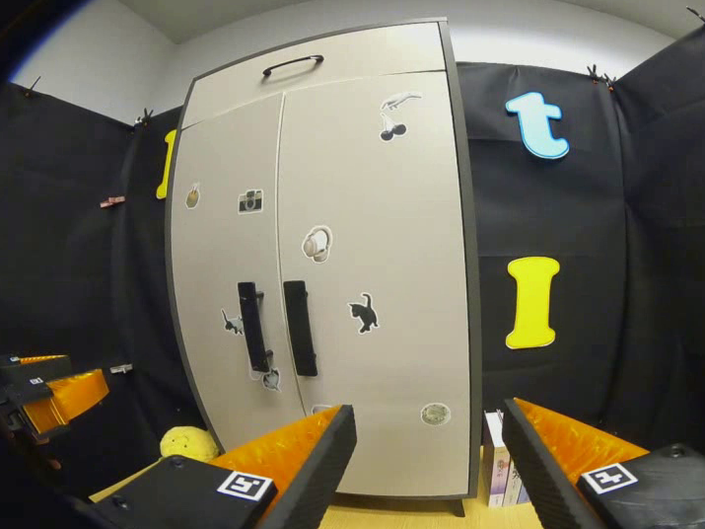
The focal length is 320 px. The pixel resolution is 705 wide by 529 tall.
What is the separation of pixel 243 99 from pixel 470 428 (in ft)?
2.380

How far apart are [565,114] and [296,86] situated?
0.906 m

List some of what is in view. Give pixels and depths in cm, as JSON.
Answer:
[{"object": "pale grey shoe cabinet", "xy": [338, 227], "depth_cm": 42.6}, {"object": "small box", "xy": [499, 474], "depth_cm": 44.0}]

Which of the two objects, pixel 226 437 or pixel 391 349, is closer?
pixel 391 349

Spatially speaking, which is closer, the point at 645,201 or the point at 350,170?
the point at 350,170

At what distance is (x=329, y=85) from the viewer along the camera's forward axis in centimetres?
42.4

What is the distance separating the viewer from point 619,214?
2.401 ft

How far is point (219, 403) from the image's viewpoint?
1.695 feet

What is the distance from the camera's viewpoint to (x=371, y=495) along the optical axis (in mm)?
445

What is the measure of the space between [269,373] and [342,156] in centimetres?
39.2

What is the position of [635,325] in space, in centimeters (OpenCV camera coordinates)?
(86.5, 22.4, 67.1)

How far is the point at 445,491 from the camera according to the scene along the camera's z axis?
0.415m

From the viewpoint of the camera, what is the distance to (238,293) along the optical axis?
48.0cm

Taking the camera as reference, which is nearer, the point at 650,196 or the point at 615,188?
the point at 650,196

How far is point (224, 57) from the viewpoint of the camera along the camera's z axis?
1.182 metres

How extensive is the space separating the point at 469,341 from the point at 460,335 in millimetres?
18

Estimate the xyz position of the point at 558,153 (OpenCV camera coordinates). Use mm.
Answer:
(624, -405, 775)

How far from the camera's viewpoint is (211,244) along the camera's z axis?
48.5 cm
